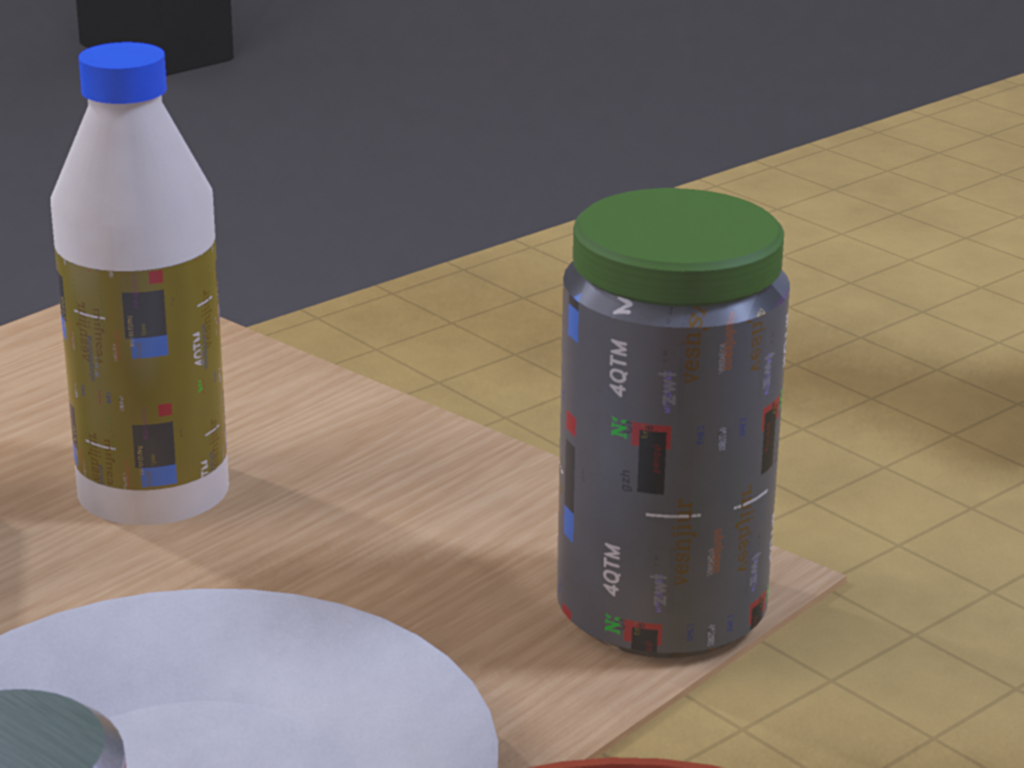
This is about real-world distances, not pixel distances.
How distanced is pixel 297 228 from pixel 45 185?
0.36 metres

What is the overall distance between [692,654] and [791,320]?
0.29m

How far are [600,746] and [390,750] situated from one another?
0.07 m

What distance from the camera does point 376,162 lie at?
2.89m

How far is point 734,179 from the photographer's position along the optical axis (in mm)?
1167

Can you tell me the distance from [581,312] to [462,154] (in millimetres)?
2243

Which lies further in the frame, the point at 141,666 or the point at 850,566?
the point at 850,566

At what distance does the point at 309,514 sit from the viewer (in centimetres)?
83.3

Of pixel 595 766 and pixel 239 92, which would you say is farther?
pixel 239 92

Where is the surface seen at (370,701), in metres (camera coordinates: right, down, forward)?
(-0.046, 0.102, 0.702)

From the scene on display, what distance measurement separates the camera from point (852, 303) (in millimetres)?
1022

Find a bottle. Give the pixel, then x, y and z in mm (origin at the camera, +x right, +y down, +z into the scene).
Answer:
[139, 301], at (-134, -30, 784)

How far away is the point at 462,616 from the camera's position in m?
0.77

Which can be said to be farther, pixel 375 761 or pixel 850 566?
pixel 850 566

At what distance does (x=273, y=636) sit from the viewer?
2.389ft

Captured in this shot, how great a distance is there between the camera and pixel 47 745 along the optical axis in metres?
0.47

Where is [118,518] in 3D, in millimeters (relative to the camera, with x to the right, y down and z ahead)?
(-149, 51, 825)

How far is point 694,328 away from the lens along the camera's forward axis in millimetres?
684
